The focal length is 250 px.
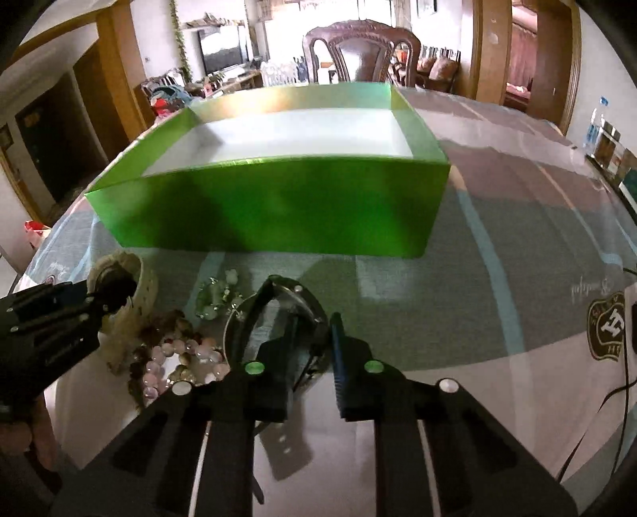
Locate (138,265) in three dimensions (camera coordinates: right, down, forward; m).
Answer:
(-0.122, 0.004, 0.138)

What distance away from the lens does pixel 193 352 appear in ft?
0.405

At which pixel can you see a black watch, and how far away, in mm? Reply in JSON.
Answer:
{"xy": [285, 286], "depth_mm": 124}

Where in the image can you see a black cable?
[626,401]

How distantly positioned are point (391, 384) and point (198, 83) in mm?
3978

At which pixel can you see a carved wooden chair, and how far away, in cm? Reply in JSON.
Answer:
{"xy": [362, 52], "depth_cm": 66.0}

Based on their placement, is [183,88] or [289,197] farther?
[183,88]

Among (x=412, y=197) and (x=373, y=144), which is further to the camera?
(x=373, y=144)

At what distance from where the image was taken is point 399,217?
0.129 m

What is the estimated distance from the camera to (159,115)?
2128 millimetres

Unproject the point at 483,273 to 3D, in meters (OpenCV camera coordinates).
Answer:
(0.119, 0.010, 0.144)

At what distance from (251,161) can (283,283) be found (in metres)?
0.064

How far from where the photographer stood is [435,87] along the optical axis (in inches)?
69.31

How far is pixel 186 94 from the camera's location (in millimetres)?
2219

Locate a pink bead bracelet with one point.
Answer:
(179, 358)

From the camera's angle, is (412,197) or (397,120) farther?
(397,120)

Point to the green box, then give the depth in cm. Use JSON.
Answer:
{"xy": [278, 207], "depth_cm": 13.5}

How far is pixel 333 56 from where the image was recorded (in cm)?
69.4

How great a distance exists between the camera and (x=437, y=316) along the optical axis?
130 millimetres

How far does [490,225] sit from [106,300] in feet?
1.002

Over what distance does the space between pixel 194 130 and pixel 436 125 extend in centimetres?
36.2

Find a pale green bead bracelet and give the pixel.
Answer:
(219, 298)

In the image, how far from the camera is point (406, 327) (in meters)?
0.129
